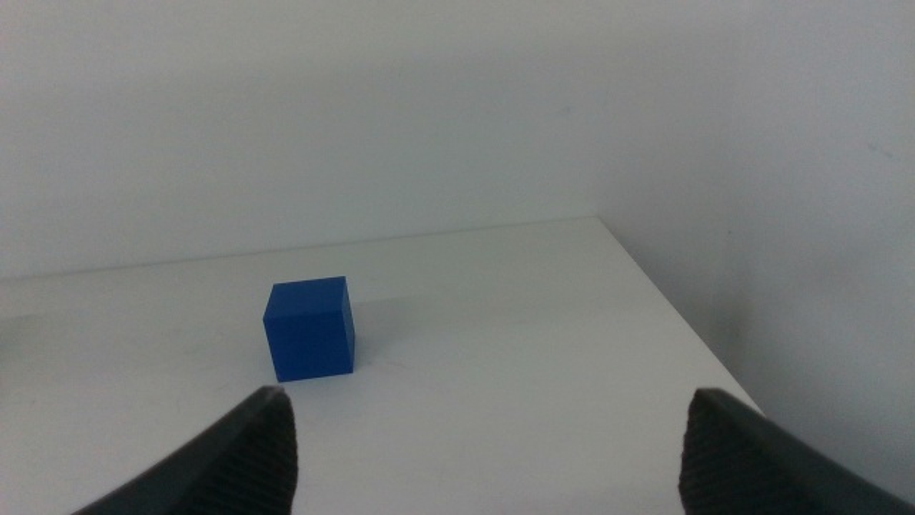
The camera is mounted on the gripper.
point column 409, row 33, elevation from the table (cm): 19.9
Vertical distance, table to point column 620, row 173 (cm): 4.7
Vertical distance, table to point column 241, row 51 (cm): 19.5
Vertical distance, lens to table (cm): 25.5
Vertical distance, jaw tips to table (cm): 17.6
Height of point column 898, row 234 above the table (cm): 6.5
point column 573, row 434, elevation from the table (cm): 0.0
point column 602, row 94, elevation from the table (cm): 12.9
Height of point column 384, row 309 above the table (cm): 0.0
